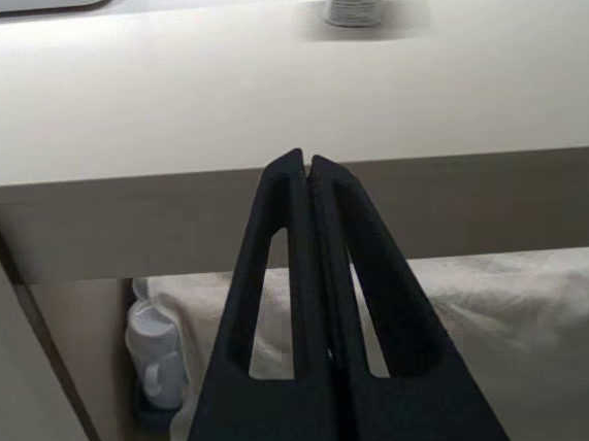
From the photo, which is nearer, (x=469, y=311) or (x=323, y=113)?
(x=323, y=113)

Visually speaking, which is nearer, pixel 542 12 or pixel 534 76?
pixel 534 76

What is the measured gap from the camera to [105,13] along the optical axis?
1.818 ft

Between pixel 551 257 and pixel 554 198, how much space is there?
1.103 ft

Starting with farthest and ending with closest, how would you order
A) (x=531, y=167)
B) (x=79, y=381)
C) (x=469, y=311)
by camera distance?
(x=469, y=311) → (x=79, y=381) → (x=531, y=167)

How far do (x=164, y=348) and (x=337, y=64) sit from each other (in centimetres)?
38.8

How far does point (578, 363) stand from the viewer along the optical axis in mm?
756

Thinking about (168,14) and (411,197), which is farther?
(168,14)

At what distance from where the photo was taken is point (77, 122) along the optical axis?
0.45 metres

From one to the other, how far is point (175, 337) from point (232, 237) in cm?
31.1

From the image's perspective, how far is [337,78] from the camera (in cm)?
47.5

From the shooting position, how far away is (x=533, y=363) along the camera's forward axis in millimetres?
753

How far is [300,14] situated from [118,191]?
9.01 inches

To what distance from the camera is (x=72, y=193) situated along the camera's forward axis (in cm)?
41.0

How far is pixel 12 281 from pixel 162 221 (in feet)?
0.40

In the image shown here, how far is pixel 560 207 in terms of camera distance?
45.1 cm

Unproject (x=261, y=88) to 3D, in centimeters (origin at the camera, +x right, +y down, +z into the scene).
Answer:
(-2.4, -9.3, 46.9)

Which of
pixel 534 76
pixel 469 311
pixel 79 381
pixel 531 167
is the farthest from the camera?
pixel 469 311

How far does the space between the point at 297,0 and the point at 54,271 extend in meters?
0.29

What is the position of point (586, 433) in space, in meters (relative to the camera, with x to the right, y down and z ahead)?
(0.330, 0.242, 0.789)

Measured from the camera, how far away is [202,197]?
1.382 feet

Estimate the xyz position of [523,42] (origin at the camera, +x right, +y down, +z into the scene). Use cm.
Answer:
(16.7, -13.1, 50.1)

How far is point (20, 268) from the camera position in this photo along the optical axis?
464 millimetres
